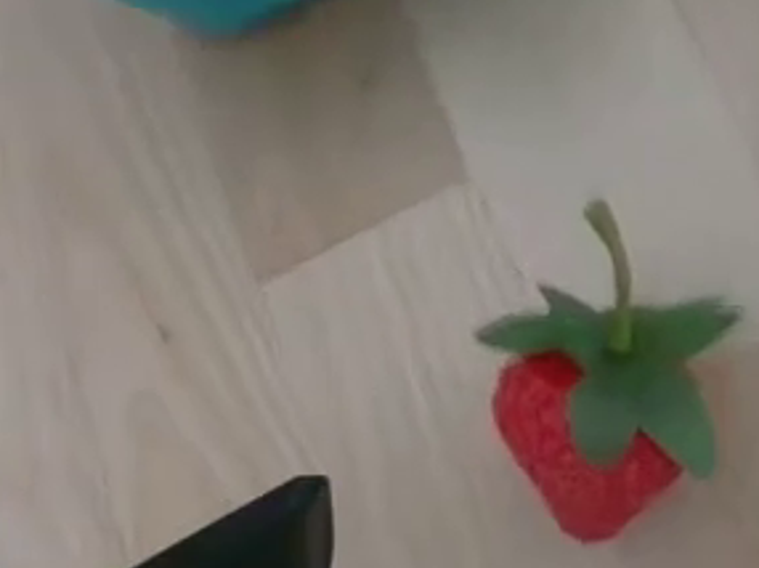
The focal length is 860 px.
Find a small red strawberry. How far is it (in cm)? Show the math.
Location: (606, 426)
Endpoints: (530, 314), (710, 471)
Size in the image = √((710 − 530)² + (471 − 314)²) = 239 px
Real size ≈ 3.5 cm
Distance from the camera = focal length × real size / size in the image = 860 × 3.5 / 239 = 12.6 cm
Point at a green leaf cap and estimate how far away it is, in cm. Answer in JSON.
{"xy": [630, 343], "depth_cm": 12.8}
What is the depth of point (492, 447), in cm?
15.7
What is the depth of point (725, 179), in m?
0.151
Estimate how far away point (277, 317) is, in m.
0.169
